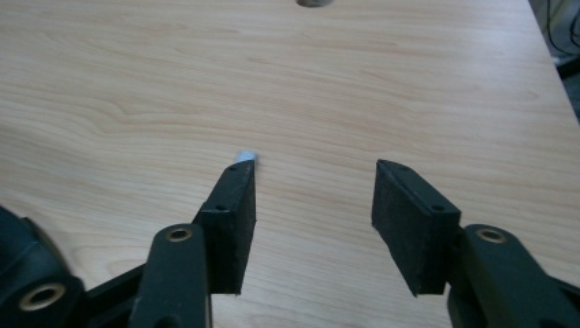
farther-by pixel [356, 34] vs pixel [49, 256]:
16 centimeters
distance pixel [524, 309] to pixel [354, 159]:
16 centimeters
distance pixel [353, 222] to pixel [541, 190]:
12 centimeters
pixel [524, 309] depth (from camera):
5 centimeters
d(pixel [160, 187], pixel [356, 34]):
25 centimeters
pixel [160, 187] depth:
21 centimeters
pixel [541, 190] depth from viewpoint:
18 centimeters
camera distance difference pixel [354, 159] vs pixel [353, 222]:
3 centimeters
